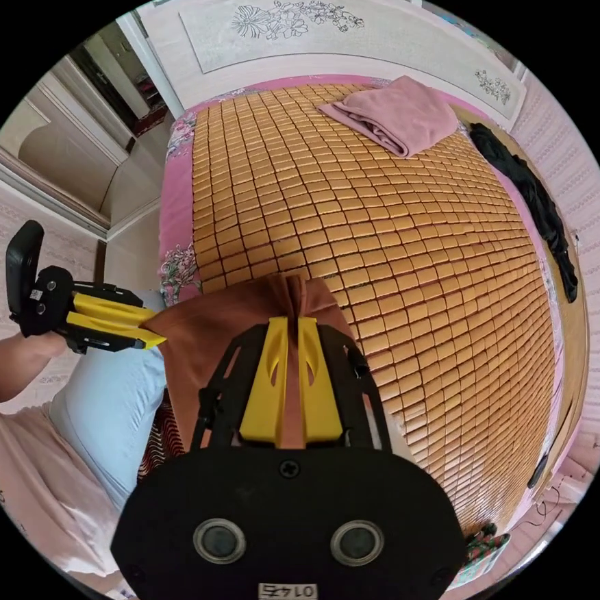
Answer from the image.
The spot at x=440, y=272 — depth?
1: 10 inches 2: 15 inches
1: 10 inches
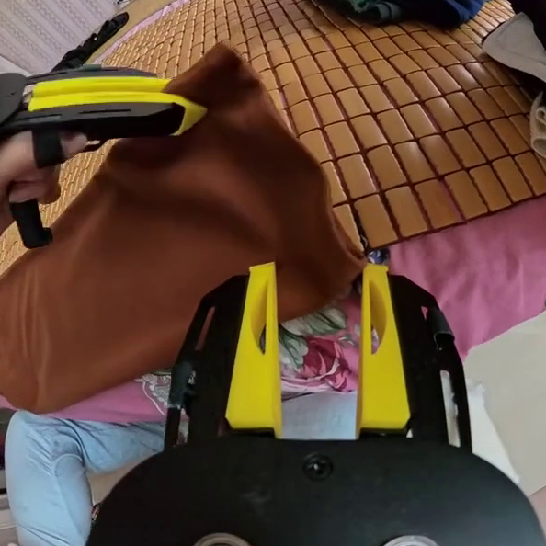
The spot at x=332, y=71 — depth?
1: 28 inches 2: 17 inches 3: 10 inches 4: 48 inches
3: 10 inches
